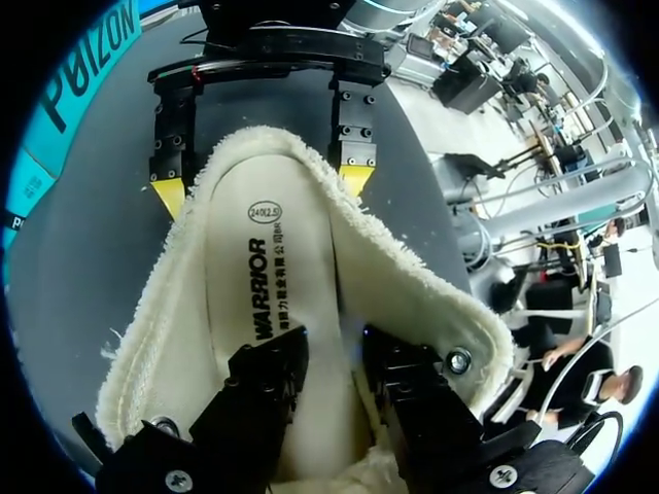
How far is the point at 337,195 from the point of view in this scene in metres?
0.095

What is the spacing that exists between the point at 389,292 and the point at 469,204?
0.949m

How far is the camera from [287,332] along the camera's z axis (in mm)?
98

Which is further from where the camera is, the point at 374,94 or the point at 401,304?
the point at 374,94

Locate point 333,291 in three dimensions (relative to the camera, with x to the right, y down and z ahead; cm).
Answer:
(-0.1, 1.9, 10.8)

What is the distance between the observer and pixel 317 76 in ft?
0.557

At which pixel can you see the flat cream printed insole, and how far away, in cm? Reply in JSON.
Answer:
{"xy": [269, 310], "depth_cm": 10.0}

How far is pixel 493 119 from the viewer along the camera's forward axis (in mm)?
2088

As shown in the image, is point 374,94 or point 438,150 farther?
point 438,150

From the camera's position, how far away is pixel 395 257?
0.083 m

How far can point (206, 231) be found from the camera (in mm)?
93

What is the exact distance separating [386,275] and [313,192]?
55 mm

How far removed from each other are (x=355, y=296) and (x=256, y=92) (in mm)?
187

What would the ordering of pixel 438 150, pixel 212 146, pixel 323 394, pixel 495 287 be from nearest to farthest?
pixel 323 394 < pixel 212 146 < pixel 495 287 < pixel 438 150

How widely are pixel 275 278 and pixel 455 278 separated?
16.0cm

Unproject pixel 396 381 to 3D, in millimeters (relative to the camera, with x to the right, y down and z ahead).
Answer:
(22, 45, 65)

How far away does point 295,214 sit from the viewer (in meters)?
0.106

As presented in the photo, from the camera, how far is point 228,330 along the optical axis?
9.4 cm
